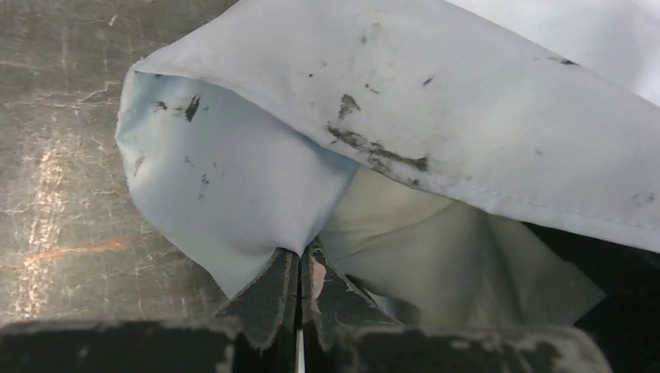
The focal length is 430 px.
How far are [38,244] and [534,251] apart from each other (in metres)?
0.268

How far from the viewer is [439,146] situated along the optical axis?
0.137m

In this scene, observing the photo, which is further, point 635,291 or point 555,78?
point 635,291

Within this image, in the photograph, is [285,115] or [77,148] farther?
[77,148]

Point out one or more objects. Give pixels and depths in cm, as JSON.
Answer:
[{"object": "pillowcase", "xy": [257, 179], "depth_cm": 13.7}]

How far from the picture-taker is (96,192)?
248mm

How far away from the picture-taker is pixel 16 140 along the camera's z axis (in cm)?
22.9

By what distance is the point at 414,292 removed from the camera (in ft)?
0.651

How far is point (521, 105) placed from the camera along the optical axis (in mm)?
138

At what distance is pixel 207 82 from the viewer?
0.145 metres

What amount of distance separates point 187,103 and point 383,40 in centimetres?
7.2

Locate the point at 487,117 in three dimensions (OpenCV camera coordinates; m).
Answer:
(0.049, -0.022, 0.138)

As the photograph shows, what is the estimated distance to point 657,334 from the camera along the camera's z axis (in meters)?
0.151

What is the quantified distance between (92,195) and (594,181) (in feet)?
0.817

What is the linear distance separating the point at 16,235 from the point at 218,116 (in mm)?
174

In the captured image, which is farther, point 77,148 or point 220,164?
point 77,148

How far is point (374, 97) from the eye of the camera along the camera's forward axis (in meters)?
0.142

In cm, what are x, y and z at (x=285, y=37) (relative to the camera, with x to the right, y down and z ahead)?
(-1.6, -5.2, 15.0)
